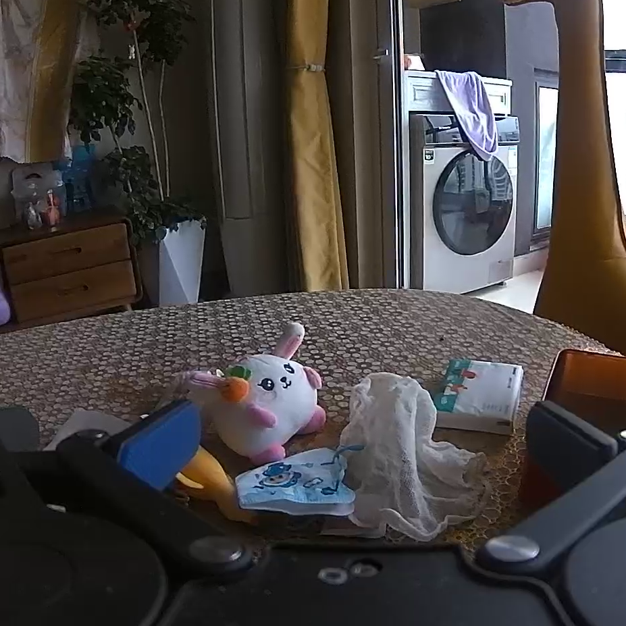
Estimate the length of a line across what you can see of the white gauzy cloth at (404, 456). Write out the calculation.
Physical span: about 12.8 cm
Opposite edges: (340, 441), (484, 475)
Apparent span = sqrt((484 - 340)^2 + (475 - 441)^2) = 148 px
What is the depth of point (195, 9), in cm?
174.0
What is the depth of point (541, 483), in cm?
35.5
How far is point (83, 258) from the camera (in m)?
1.632
